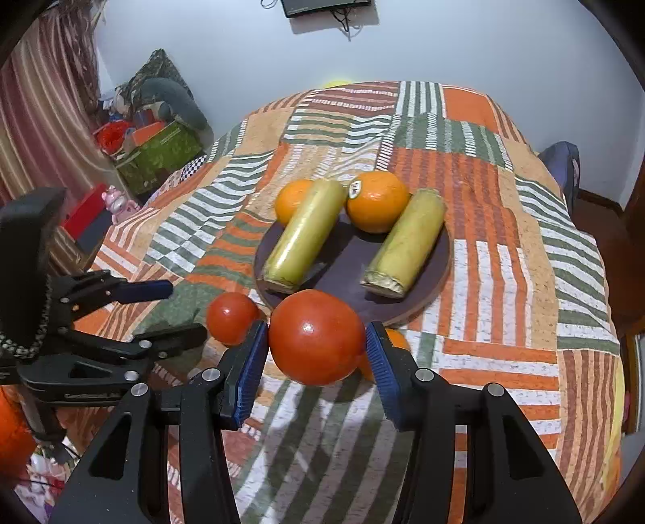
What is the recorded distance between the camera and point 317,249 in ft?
0.686

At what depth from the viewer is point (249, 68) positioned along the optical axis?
98.6 centimetres

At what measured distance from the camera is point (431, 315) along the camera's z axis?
0.176m

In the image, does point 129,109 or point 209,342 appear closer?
point 209,342

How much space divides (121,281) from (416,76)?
1300mm

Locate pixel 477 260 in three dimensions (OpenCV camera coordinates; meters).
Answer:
(0.149, -0.006, 0.194)

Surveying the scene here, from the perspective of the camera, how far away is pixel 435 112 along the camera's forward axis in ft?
1.202

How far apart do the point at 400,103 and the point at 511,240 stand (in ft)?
1.205

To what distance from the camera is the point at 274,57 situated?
924mm

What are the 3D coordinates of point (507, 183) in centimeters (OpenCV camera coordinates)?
(27.9, -12.2, 26.8)

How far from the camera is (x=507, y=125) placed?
0.334 meters

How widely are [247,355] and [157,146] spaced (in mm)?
1533

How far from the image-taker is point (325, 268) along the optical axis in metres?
0.236

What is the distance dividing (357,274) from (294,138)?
1.044ft

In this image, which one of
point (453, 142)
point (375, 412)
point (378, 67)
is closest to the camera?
point (375, 412)

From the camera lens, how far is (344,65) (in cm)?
90.1

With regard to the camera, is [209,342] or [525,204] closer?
[209,342]

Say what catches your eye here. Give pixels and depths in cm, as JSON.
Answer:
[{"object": "dark plate", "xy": [355, 258], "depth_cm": 23.6}]
